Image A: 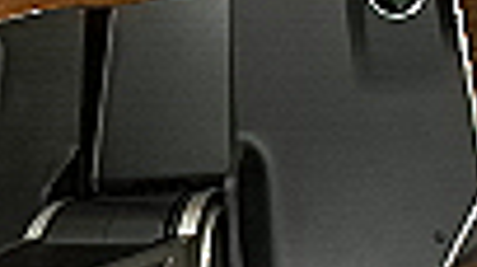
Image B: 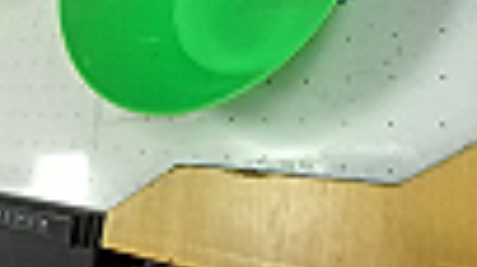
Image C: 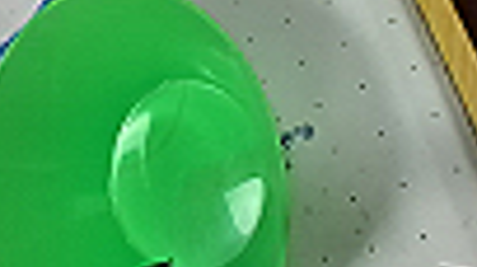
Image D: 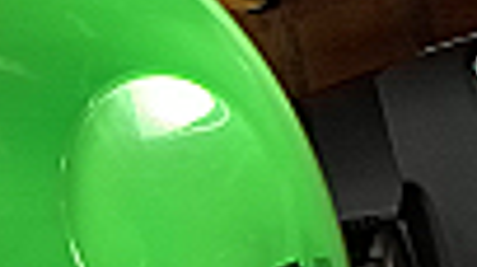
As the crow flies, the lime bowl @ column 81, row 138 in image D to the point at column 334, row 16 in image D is ninety centimetres.
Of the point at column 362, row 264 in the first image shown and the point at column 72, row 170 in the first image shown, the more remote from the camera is the point at column 72, row 170 in the first image shown.
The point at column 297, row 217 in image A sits forty-one centimetres from the camera.
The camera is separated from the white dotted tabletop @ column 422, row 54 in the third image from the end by twenty-one centimetres.
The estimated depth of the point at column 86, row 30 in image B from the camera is twenty-eight centimetres.
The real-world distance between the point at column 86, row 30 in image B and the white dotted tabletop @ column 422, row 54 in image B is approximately twenty-one centimetres.
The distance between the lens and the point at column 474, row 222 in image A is thirty-seven centimetres.
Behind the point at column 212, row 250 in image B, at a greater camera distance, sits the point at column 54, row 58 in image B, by fourteen centimetres.
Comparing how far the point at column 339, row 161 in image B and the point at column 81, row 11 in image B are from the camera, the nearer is the point at column 339, row 161 in image B.
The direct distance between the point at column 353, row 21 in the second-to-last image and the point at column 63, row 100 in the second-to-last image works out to seventeen centimetres.
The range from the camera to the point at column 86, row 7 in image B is twenty-nine centimetres.
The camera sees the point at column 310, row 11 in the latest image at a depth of one hundred four centimetres.
